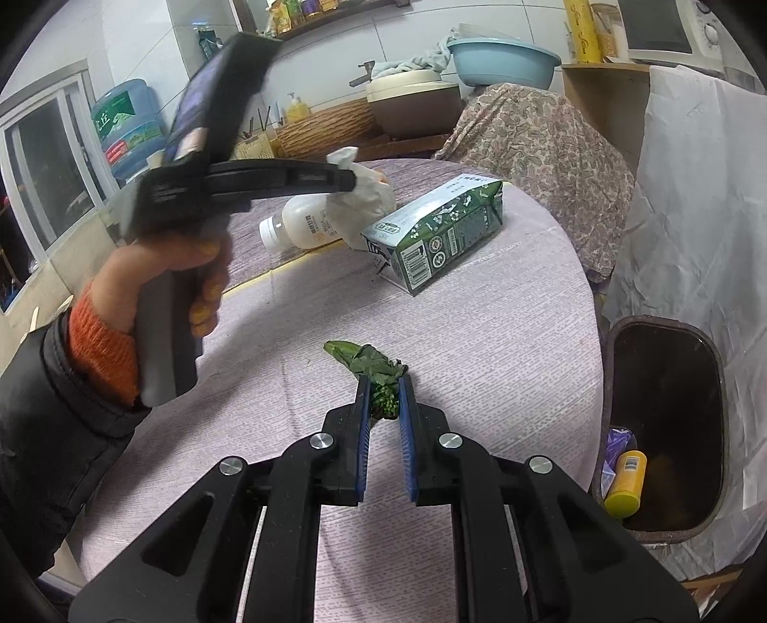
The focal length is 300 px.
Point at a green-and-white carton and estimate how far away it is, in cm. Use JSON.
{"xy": [441, 230], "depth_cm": 19.6}
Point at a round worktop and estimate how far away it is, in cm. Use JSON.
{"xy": [504, 345], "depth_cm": 16.1}
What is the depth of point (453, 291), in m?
0.206
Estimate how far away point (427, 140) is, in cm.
65.8
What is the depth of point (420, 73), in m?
0.562
